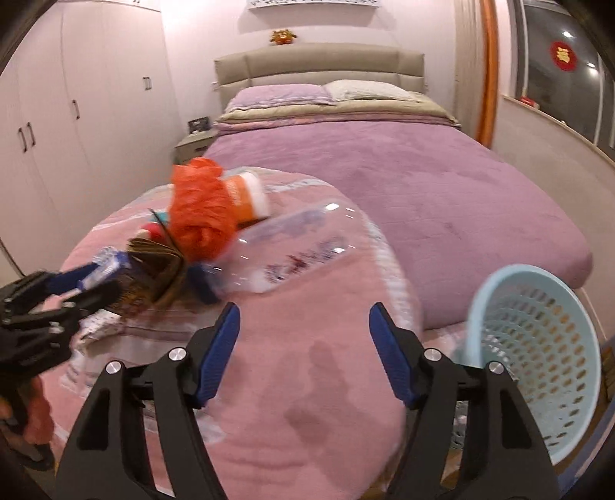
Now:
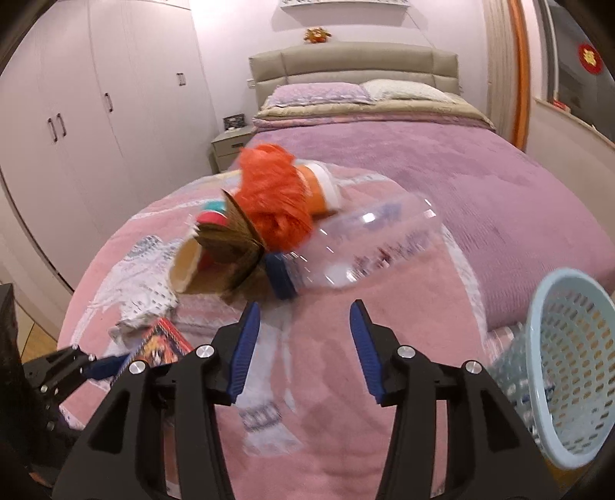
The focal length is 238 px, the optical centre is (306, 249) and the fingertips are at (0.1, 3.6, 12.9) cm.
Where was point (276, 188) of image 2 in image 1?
[200, 202]
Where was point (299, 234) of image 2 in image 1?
[221, 244]
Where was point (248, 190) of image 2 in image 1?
[178, 204]
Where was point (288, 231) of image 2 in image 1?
[212, 241]
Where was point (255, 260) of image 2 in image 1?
[176, 271]
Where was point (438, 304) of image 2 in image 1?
[357, 307]
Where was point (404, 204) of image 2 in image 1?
[326, 210]
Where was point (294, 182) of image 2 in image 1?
[218, 195]
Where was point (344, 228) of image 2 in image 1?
[264, 236]
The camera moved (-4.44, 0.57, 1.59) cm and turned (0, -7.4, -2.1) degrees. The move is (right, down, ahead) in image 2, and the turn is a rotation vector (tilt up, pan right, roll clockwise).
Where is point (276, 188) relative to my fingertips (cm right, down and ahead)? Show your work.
Same point in image 1: (200, 202)
Lens distortion: too large to triangulate
Depth: about 19.9 cm
Right of the camera: about -2.7 cm
Down from the camera: about -5.3 cm
Offset = (right, down, depth) - fingertips = (-2.7, -5.3, 19.9) - (0.1, 3.6, 12.9) = (-2.8, -8.9, 7.0) cm
Between the fingers? no
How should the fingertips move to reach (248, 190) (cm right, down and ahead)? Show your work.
Same point in image 1: (178, 204)
Lens distortion: too large to triangulate
Depth: about 20.5 cm
Right of the camera: about -5.3 cm
Down from the camera: about -5.4 cm
Offset = (right, down, depth) - fingertips = (-5.3, -5.4, 20.5) - (0.1, 3.6, 12.9) = (-5.4, -9.0, 7.6) cm
Between the fingers? no
